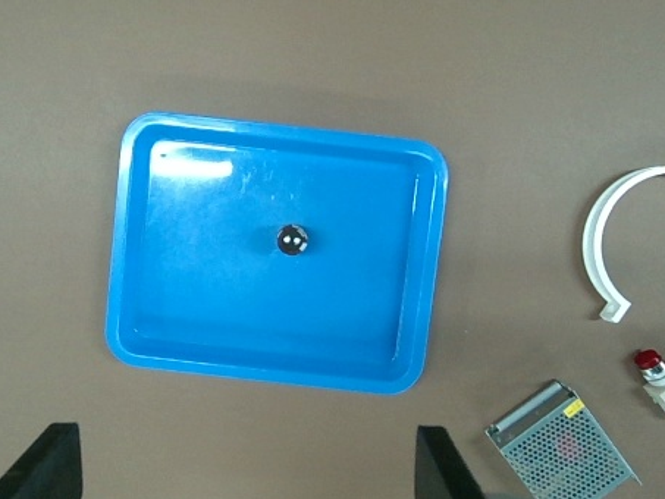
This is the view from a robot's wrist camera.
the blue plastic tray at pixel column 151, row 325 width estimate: 33.7 centimetres
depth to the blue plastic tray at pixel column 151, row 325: 61.5 centimetres
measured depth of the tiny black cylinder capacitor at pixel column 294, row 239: 55.6 centimetres
